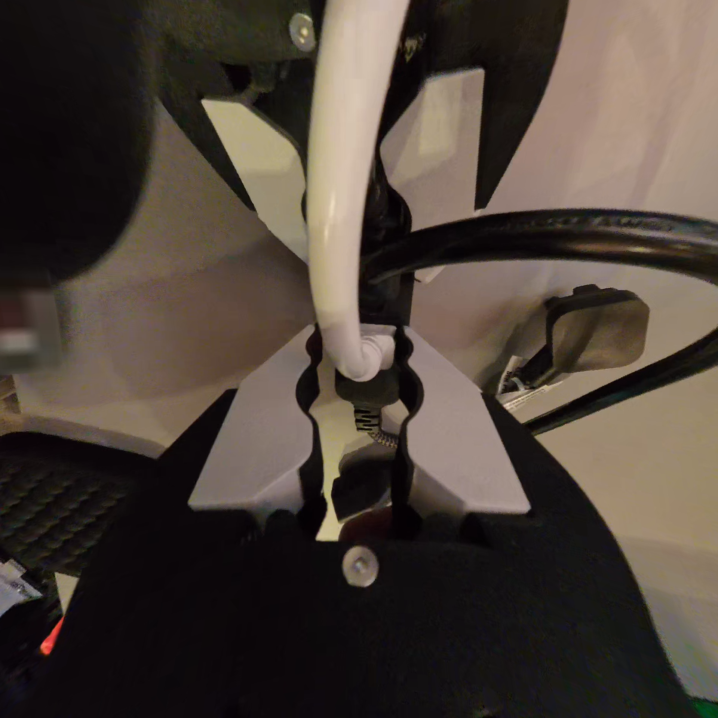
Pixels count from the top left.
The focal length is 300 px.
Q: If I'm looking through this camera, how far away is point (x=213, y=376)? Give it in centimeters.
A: About 20.5 cm
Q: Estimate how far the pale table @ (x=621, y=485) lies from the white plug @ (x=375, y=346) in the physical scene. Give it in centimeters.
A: About 19.7 cm
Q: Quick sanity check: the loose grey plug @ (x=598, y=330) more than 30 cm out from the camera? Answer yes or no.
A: No
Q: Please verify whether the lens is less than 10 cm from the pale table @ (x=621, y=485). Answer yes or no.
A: No
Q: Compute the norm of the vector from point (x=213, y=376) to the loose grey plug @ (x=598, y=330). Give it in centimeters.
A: About 21.7 cm
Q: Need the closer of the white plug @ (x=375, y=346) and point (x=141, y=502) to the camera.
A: Point (x=141, y=502)
